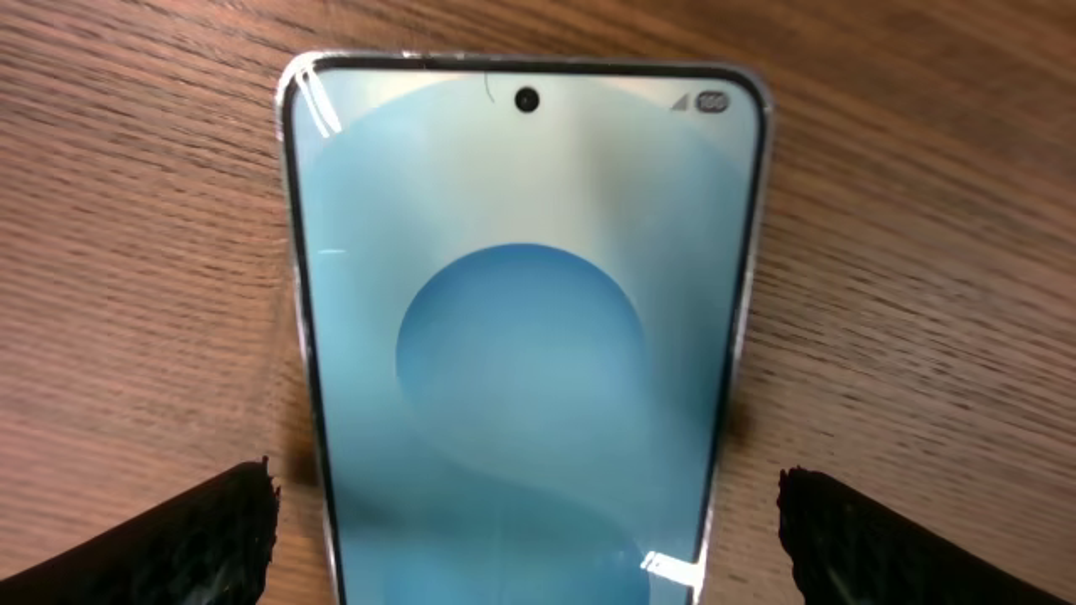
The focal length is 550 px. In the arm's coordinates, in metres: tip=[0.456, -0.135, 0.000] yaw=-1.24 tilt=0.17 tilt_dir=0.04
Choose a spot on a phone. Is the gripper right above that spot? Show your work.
Phone: pixel (525, 195)
Going straight down, the gripper lands at: (533, 485)
Gap right in the image ~ -0.001 m
Gap up in the image ~ 0.051 m
Image right, in the arm's axes = (cos(yaw), sin(yaw)) = (cos(-1.24), sin(-1.24)) = (0.325, -0.946)
Image up, in the arm's axes = (-sin(yaw), cos(yaw)) = (0.946, 0.325)
Move = gap right * image right + gap up * image up = -0.001 * (0.325, -0.946) + 0.051 * (0.946, 0.325) = (0.048, 0.018) m
Target = tip + move = (0.456, -0.135) + (0.048, 0.018) = (0.504, -0.117) m
Distance to move = sqrt(0.048**2 + 0.018**2) = 0.051 m
Lined up (within 0.02 m)? 0.051 >= 0.02, so no
